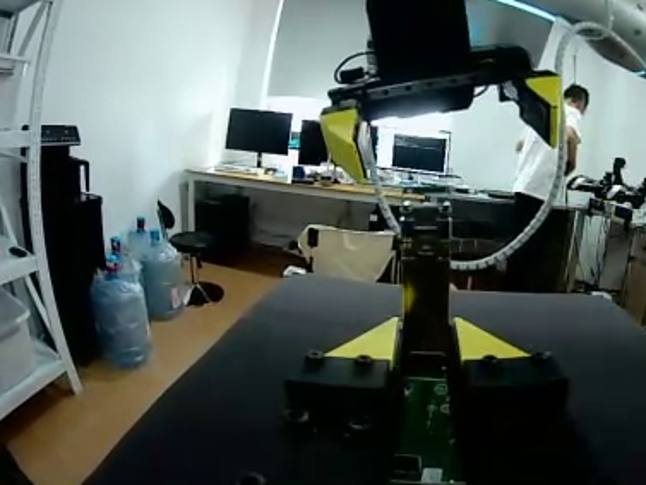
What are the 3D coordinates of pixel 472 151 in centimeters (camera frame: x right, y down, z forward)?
(118.8, -72.7, 265.4)

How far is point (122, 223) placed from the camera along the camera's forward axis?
2029 mm

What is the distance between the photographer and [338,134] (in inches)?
6.51

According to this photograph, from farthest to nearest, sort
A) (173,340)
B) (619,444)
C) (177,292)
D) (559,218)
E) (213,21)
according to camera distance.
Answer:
(213,21), (559,218), (177,292), (173,340), (619,444)

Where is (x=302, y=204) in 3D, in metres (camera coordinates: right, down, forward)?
(-0.180, -0.318, 3.107)

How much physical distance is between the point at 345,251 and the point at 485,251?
1.309m

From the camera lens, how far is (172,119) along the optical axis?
234.0cm

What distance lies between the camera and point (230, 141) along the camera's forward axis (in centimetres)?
297.5

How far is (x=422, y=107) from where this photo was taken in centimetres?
22.8

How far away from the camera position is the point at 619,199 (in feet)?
5.180

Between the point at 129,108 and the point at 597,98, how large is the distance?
3519 millimetres

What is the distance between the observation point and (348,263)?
161.6cm

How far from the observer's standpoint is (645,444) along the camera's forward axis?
22.0 centimetres

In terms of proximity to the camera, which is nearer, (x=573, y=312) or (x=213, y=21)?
(x=573, y=312)

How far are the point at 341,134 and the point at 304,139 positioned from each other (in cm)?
265.7

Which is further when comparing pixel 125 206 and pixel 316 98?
pixel 316 98

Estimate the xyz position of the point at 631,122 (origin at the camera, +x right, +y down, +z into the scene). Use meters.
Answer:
(2.551, -0.958, 2.079)

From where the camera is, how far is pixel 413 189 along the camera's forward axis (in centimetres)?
238.3

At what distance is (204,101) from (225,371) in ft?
8.893

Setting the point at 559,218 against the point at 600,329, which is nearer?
the point at 600,329

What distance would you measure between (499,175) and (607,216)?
101.8 centimetres

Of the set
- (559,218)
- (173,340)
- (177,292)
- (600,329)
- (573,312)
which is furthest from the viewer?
(559,218)

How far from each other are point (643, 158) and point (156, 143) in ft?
12.649
